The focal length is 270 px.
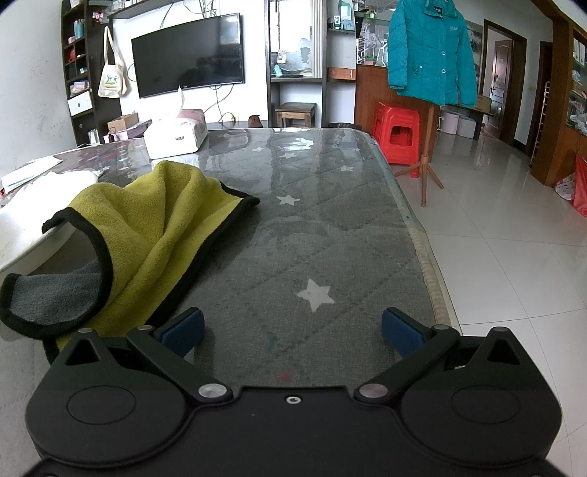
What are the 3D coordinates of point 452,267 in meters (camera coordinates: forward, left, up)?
(1.152, -0.760, -0.119)

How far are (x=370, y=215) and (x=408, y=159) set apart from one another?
186.9 centimetres

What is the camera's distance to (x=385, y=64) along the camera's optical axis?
1817 millimetres

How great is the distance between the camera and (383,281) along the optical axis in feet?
0.56

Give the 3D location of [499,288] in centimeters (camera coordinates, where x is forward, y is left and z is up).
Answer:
(102.1, -97.7, -21.8)

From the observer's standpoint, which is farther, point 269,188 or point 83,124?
point 83,124

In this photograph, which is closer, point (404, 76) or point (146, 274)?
point (146, 274)

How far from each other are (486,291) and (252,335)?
1271mm

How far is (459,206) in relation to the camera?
1.61m

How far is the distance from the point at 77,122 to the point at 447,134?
435.2 cm

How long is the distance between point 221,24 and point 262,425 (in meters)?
2.41

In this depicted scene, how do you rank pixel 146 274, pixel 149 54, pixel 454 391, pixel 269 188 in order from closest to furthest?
1. pixel 454 391
2. pixel 146 274
3. pixel 269 188
4. pixel 149 54

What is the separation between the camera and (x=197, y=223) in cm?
20.5

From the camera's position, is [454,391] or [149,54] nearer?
[454,391]

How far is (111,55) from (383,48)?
2448 millimetres

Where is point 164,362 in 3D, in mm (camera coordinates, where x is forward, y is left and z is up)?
(64, 36, -33)

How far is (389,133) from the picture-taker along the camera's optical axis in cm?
174.7

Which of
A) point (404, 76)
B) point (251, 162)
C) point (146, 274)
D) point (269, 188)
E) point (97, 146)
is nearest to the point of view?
point (146, 274)

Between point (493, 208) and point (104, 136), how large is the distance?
334.9 centimetres

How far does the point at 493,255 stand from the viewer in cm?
120.6

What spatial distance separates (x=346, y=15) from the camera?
1.41 meters

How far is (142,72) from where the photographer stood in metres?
1.82

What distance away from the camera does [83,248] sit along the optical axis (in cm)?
20.5
